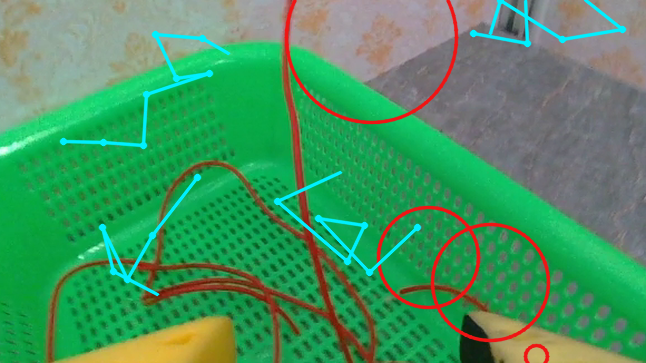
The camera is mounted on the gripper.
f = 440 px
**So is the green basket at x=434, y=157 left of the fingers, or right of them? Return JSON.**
{"result": "right"}

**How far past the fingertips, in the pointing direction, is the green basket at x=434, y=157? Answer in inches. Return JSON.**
{"result_in": 5.6}

